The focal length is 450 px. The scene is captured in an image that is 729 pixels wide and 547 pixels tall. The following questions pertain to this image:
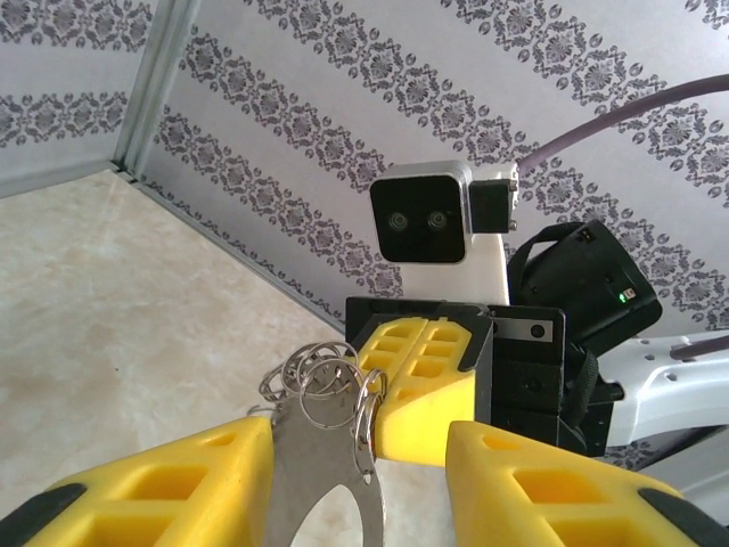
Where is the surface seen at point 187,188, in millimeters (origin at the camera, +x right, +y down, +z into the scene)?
(-293, -153, 772)

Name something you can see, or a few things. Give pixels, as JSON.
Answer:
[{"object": "flat metal plate", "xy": [325, 479]}]

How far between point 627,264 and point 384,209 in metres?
0.138

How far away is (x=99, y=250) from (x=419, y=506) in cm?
50.0

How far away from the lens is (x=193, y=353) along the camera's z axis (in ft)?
1.693

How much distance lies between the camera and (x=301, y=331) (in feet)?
2.128

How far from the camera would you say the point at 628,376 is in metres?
0.290

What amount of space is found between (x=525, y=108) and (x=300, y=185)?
34.6 centimetres

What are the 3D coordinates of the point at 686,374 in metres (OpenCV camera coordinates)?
(0.215, 0.063, 0.289)

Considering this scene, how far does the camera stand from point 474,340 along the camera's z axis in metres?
0.168

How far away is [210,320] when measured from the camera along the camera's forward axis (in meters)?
0.569

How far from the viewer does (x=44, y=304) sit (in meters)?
0.463

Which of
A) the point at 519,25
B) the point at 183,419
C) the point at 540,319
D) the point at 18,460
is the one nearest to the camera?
the point at 540,319

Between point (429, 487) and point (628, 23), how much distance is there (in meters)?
0.602

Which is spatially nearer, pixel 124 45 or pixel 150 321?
pixel 150 321

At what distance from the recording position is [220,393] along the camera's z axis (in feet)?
1.630

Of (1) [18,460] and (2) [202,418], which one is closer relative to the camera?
(1) [18,460]

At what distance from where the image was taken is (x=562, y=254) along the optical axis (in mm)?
255
